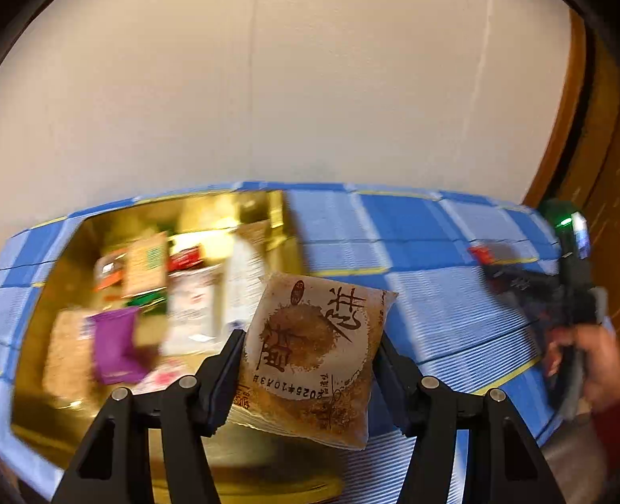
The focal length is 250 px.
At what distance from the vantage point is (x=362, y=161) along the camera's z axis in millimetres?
406

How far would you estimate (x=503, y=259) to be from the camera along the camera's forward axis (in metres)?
0.304

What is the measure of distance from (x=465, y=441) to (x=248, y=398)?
195 millimetres

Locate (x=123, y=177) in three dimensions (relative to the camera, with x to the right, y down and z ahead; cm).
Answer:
(-32.4, -13.8, 32.3)

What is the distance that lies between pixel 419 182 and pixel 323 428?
48.3 centimetres

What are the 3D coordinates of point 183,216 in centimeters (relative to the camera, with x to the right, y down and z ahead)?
(-14.8, -4.3, 25.9)

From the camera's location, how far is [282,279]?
4.25 inches

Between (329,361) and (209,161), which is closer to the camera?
(329,361)

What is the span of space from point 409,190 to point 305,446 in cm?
41.0

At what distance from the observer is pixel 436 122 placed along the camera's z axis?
36.1 centimetres

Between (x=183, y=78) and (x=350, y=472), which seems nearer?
(x=350, y=472)

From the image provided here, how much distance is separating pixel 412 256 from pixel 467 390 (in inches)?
6.78

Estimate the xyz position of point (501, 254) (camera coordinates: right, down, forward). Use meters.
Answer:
(0.313, -0.002, 0.312)

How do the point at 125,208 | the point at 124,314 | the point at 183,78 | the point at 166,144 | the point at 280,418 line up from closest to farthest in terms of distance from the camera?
the point at 280,418, the point at 124,314, the point at 125,208, the point at 183,78, the point at 166,144

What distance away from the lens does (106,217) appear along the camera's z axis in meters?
0.225

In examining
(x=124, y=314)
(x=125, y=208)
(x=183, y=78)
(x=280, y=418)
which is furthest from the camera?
(x=183, y=78)

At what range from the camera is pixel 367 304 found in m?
0.103

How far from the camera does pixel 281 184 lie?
368 millimetres

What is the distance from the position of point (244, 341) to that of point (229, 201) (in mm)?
198

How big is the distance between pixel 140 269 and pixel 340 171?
0.346m

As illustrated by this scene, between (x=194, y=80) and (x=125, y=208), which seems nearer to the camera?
(x=125, y=208)

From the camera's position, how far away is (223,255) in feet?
0.790

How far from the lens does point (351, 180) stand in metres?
0.431
